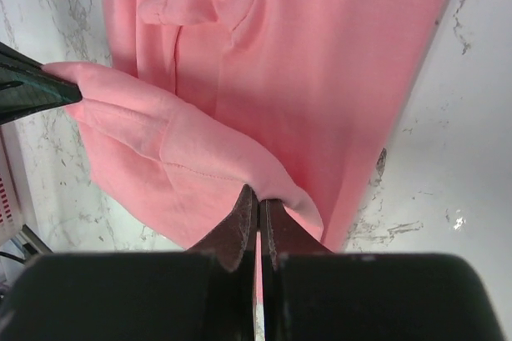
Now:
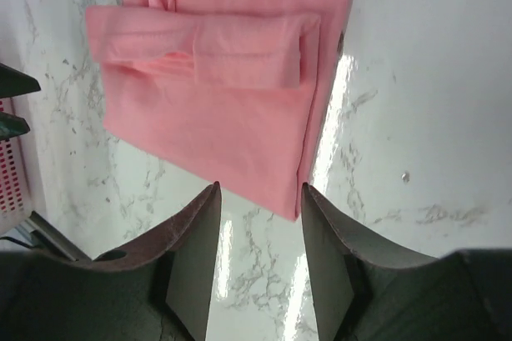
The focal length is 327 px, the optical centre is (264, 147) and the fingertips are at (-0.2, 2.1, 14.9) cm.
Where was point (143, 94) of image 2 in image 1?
[133, 162]
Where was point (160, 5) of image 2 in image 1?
[155, 69]
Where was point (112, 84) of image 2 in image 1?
[95, 145]
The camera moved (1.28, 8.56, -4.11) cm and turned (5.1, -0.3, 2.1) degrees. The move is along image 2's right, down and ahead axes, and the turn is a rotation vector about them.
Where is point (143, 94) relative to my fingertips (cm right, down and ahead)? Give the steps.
Match in image 1: (133, 162)
Lens distortion: small
With the camera's turn undone = (133, 162) rotated by (-5.1, 0.3, -2.1) degrees = (135, 196)
Disparity in y = 196 − 94 = 102 px
Pixels from centre = 196 − 147 = 49 px
Depth = (focal length × move down − pixels from centre × move ahead) ÷ disparity = (327 × 8.56 − 49 × (-4.11)) ÷ 102 = (2799.12 − (-201.39)) ÷ 102 = 3000.51 ÷ 102 = 29.4 cm
Right of the camera = (x − centre x) × depth ÷ focal length = (143 − 264) × 29.4 ÷ 327 = -10.9 cm
Down from the camera = (y − centre y) × depth ÷ focal length = (94 − 147) × 29.4 ÷ 327 = -4.8 cm
From the fingertips = (right, down, depth) − fingertips = (-10.9, -4.8, 29.4) − (-0.2, 2.1, 14.9) = (-10.7, -6.9, 14.5) cm
If I closed now, would that point be between the fingertips? no
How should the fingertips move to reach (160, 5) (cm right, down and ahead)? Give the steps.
Match in image 1: (155, 69)
Lens distortion: small
With the camera's turn undone = (155, 69) rotated by (-5.1, 0.3, -2.1) degrees = (156, 103)
Disparity in y = 103 − 5 = 98 px
Pixels from centre = 103 − 147 = -44 px
Depth = (focal length × move down − pixels from centre × move ahead) ÷ disparity = (327 × 8.56 − (-44) × (-4.11)) ÷ 98 = (2799.12 − 180.84) ÷ 98 = 2618.28 ÷ 98 = 26.7 cm
Right of the camera ≈ -8.6 cm
Down from the camera ≈ -11.7 cm
From the fingertips = (right, down, depth) − fingertips = (-8.6, -11.7, 26.7) − (-0.2, 2.1, 14.9) = (-8.4, -13.8, 11.8) cm
If I closed now, would that point be between the fingertips? no
